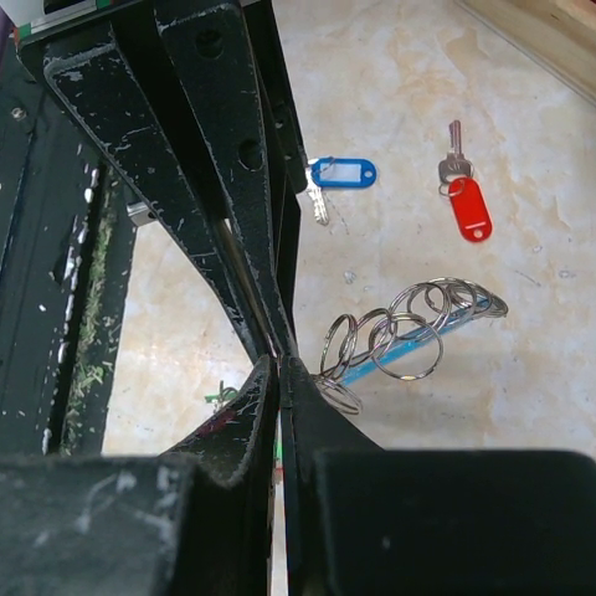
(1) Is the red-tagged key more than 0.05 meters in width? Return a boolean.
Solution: false
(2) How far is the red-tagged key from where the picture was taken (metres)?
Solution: The distance from the camera to the red-tagged key is 0.345 meters.
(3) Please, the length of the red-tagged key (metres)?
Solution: The real-world length of the red-tagged key comes to approximately 0.049 meters.
